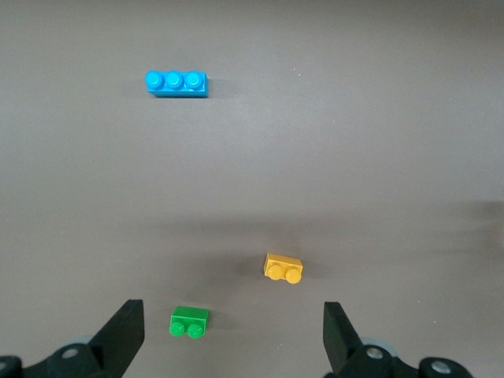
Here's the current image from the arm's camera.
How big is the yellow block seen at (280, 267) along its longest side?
0.063 m

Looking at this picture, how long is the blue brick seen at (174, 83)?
0.095 m

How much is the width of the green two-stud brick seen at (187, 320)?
0.061 m

